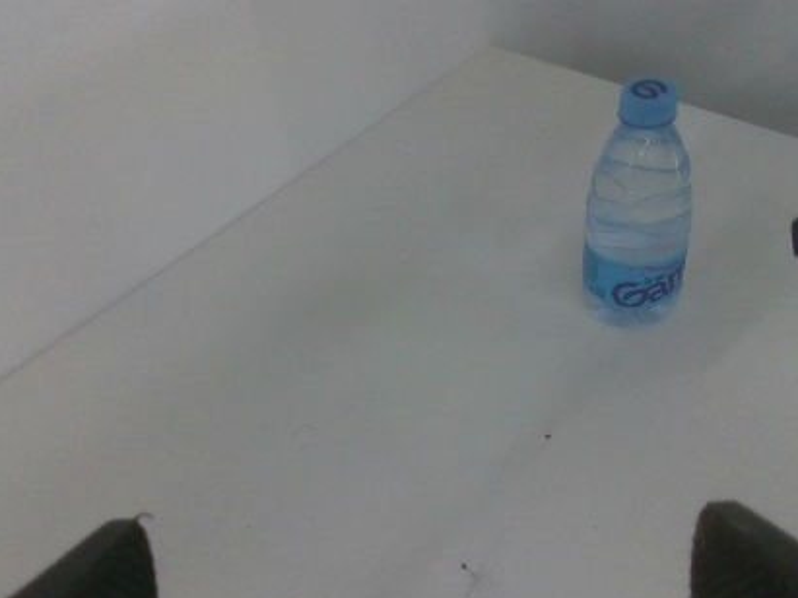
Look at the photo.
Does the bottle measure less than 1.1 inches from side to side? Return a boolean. False
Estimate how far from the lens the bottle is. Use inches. 19.9 inches
